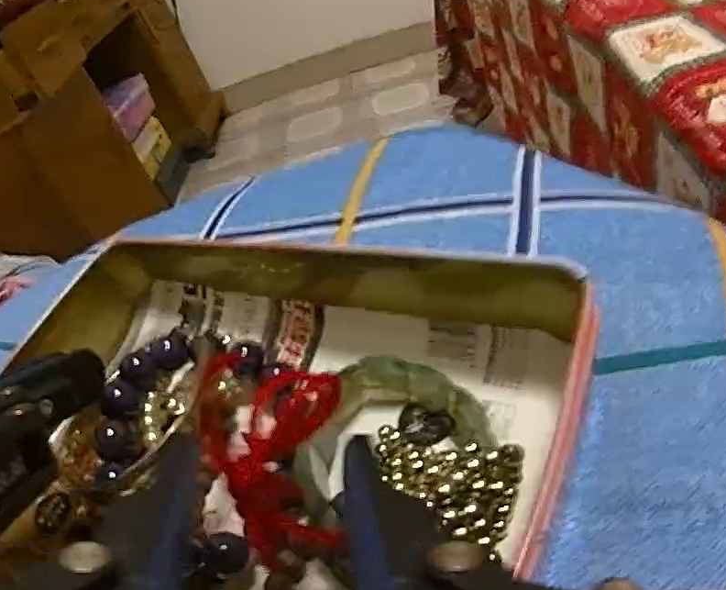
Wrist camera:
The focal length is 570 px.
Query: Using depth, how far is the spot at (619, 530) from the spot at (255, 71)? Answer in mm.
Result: 2175
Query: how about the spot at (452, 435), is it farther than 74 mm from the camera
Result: yes
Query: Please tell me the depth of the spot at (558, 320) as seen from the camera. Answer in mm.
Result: 160
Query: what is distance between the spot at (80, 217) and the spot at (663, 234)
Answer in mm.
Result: 1104
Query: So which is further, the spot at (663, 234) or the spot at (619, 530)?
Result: spot at (663, 234)
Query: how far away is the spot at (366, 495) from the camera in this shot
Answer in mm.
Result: 98
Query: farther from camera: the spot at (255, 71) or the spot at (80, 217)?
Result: spot at (255, 71)
